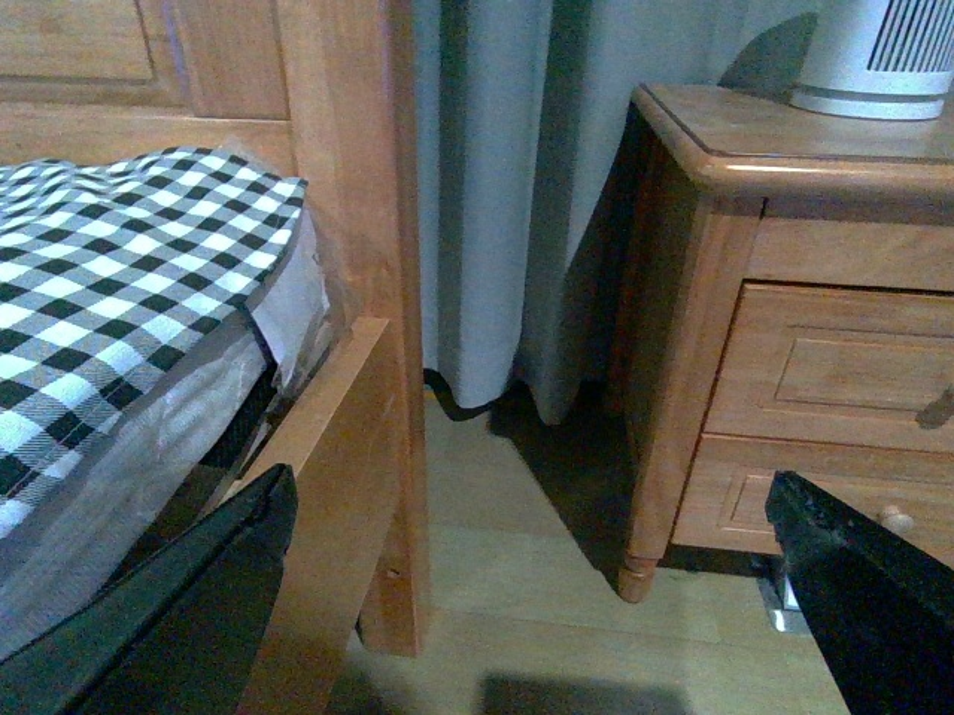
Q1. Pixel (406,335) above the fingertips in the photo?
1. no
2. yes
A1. 2. yes

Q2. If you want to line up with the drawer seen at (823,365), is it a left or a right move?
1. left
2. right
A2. 2. right

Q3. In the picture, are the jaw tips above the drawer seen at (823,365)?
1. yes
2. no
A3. 2. no

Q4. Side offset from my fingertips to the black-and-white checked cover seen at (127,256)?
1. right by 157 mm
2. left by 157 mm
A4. 2. left by 157 mm

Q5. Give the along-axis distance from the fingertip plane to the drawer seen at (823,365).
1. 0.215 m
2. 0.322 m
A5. 2. 0.322 m

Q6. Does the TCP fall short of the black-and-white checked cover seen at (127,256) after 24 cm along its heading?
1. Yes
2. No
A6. 2. No

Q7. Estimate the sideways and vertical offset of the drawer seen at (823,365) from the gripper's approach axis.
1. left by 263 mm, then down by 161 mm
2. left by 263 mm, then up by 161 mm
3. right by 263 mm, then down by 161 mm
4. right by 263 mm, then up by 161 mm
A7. 3. right by 263 mm, then down by 161 mm

